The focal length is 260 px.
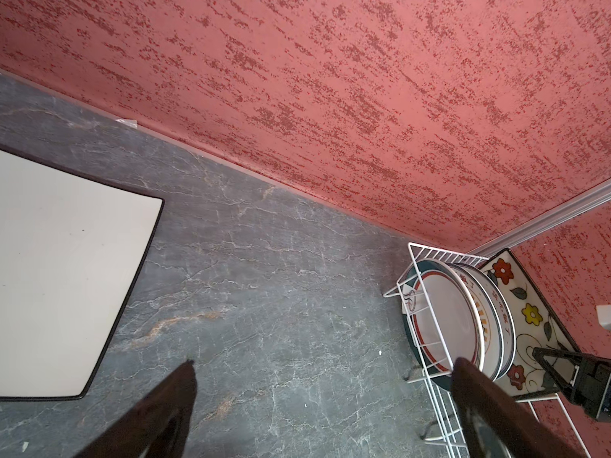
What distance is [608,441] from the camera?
1.654 ft

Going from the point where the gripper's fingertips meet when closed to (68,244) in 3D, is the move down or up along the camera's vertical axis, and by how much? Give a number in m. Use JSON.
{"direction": "up", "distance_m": 0.034}

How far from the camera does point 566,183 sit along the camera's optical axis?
576 mm

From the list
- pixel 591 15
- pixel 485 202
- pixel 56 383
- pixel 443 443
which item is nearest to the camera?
pixel 56 383

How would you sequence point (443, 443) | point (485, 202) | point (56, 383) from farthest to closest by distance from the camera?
point (485, 202) > point (443, 443) > point (56, 383)

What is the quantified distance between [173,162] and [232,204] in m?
0.107

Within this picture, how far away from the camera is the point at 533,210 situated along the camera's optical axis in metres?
0.659

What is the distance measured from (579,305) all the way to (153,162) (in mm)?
964

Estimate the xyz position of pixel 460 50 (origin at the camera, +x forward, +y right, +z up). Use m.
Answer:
(0.345, 0.218, 0.234)

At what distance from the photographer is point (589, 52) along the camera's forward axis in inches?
13.60

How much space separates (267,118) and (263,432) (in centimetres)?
41.6

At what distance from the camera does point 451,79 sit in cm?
37.8

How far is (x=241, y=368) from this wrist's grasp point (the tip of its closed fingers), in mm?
275

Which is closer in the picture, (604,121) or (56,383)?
(56,383)

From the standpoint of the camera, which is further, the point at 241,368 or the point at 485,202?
the point at 485,202

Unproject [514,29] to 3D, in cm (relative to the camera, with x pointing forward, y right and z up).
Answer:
(32.4, 28.0, 25.0)

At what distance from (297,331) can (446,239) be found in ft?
1.905

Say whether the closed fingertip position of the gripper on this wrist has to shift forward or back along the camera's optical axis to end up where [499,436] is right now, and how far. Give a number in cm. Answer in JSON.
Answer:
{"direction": "back", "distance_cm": 2.8}

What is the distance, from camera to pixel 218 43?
34.9 cm

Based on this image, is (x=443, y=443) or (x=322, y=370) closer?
(x=322, y=370)

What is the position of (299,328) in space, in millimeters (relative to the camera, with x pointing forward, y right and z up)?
(397, -7, -142)

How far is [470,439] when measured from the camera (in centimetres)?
8.0

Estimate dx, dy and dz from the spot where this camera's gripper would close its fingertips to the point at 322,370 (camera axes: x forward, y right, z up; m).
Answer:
(0.288, 0.020, -0.146)

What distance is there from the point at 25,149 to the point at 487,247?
1.039 meters

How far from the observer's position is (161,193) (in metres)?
0.391

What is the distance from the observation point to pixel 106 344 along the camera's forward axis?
0.270 m

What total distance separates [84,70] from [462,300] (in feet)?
2.060
